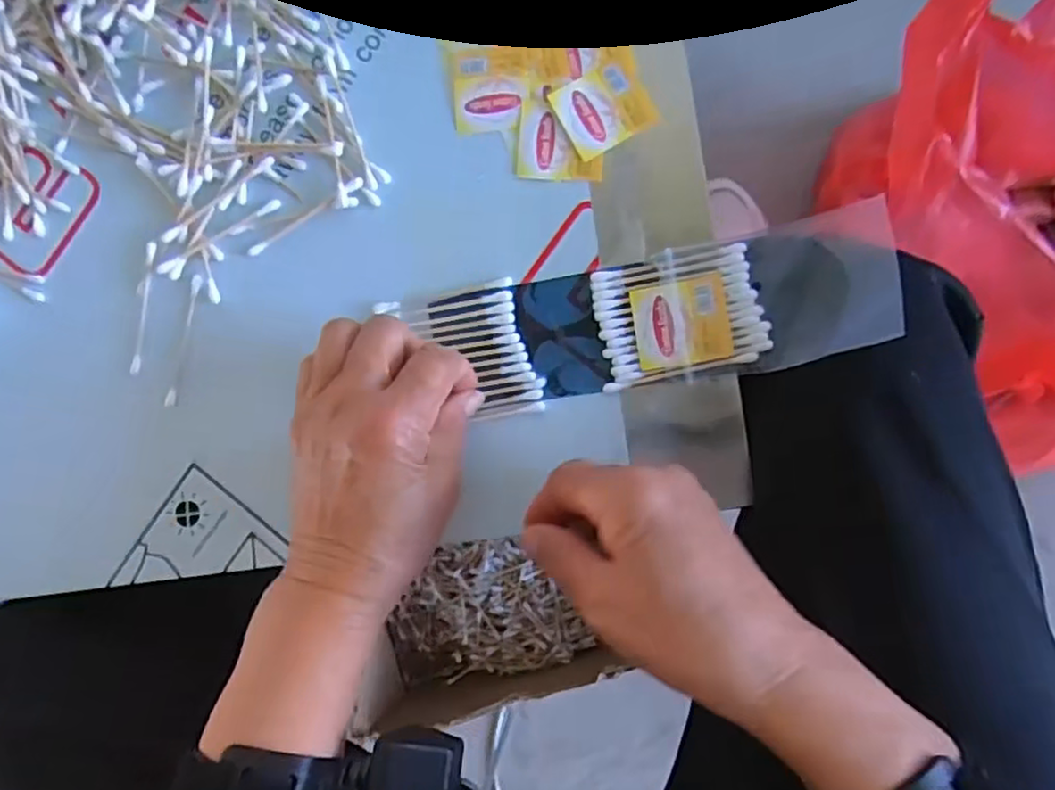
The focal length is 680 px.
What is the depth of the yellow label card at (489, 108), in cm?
34.6
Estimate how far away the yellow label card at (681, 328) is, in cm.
32.2
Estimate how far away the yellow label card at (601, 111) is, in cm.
33.9
